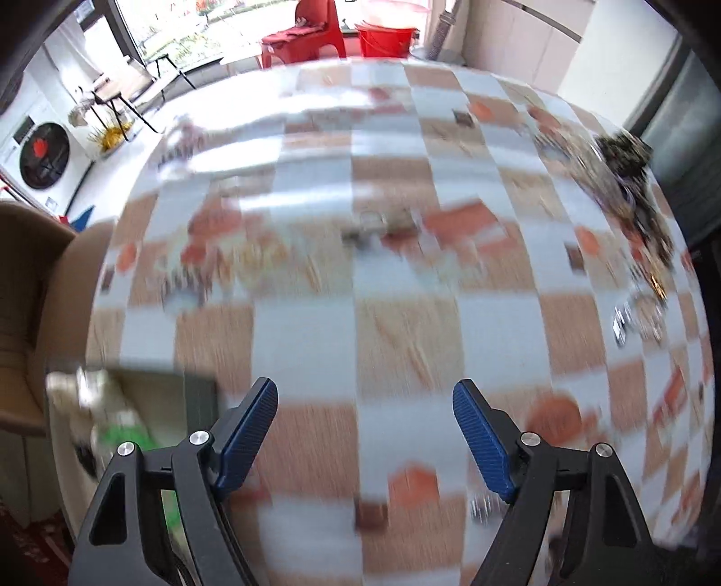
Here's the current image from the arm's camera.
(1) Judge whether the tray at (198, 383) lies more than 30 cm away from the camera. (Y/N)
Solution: N.
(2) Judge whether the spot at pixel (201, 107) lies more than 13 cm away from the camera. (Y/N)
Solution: Y.
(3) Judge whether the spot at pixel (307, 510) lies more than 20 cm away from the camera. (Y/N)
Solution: N.
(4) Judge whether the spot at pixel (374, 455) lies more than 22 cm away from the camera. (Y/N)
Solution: N.
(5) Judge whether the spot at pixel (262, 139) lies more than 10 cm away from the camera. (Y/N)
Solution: Y.
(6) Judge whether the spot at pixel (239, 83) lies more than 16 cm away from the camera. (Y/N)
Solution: Y.
